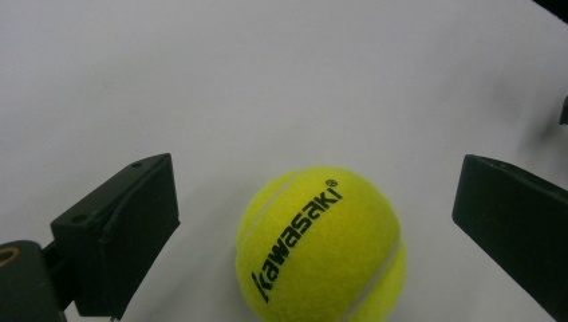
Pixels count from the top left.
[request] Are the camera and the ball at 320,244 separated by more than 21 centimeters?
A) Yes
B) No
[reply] B
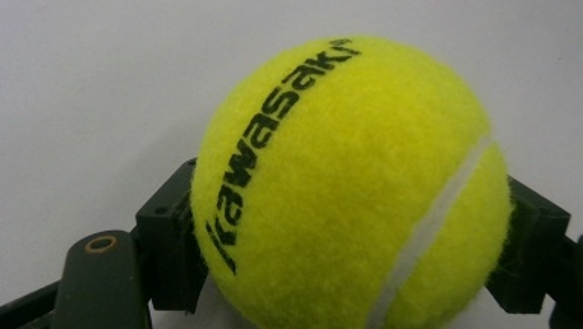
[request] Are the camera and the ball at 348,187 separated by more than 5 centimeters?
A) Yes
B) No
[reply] B
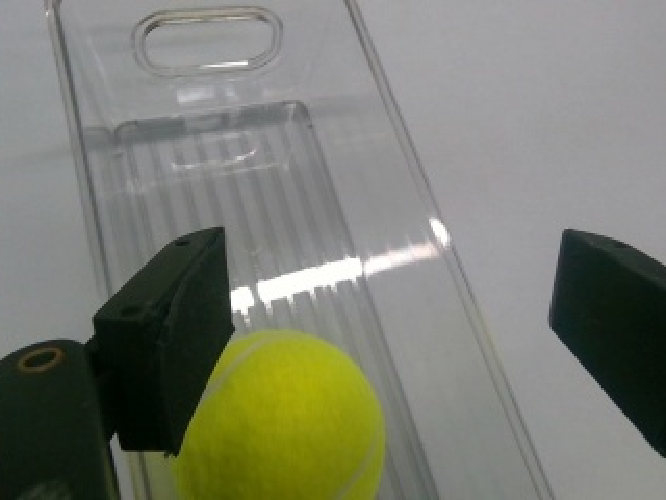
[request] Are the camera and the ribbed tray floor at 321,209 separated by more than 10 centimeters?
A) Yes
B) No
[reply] A
